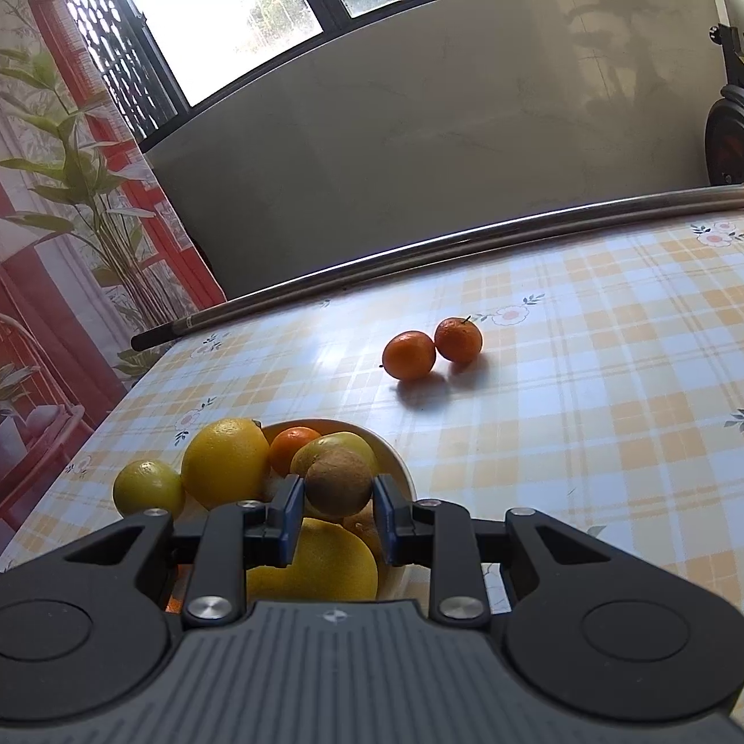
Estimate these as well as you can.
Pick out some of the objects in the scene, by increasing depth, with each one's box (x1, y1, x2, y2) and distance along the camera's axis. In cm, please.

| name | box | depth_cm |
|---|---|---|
| yellow fruit | [246, 518, 378, 602] | 15.3 |
| yellow fruit | [290, 432, 379, 477] | 20.9 |
| yellow fruit | [113, 460, 185, 518] | 23.7 |
| yellow fruit | [181, 418, 269, 510] | 24.5 |

